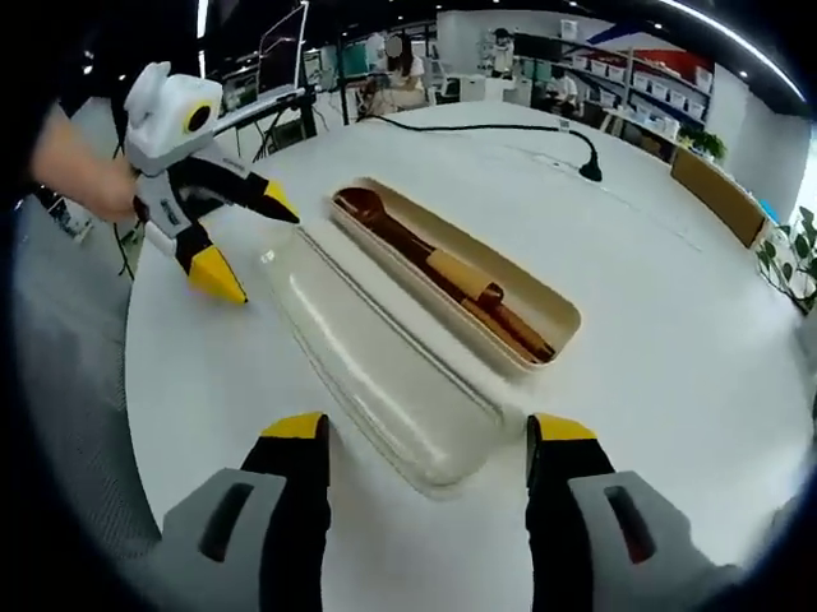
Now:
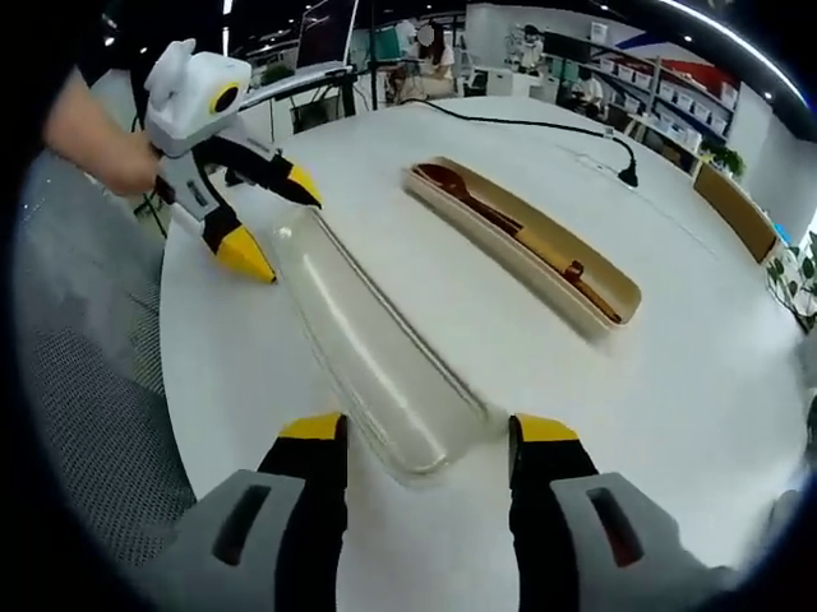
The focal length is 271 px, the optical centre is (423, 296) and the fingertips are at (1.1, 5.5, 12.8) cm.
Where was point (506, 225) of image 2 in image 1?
[418, 247]
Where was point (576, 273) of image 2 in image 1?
[496, 296]
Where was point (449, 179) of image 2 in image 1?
[367, 203]
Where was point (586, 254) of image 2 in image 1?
[511, 273]
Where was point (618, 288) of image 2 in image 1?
[553, 309]
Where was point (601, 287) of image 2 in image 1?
[532, 309]
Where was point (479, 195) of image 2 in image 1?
[397, 216]
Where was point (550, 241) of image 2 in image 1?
[468, 261]
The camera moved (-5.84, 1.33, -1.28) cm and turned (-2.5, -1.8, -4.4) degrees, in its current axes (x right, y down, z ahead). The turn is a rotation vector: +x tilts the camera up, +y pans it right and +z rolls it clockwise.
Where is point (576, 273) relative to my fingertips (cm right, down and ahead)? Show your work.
Match in image 1: (496, 296)
Lens distortion: too large to triangulate
Depth ~ 16.4 cm
Right of the camera ~ 10.5 cm
Down from the camera ~ -1.6 cm
Offset = (right, down, depth) - fingertips = (10.5, -1.6, 16.4) - (1.1, 5.5, 12.8) = (9.4, -7.1, 3.6) cm
Is that point where the fingertips would close? no
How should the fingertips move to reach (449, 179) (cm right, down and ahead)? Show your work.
Match in image 1: (367, 203)
Lens distortion: too large to triangulate
Depth ~ 23.6 cm
Right of the camera ~ 2.5 cm
Down from the camera ~ -11.0 cm
Offset = (right, down, depth) - fingertips = (2.5, -11.0, 23.6) - (1.1, 5.5, 12.8) = (1.4, -16.5, 10.8) cm
Is that point where the fingertips would close? no
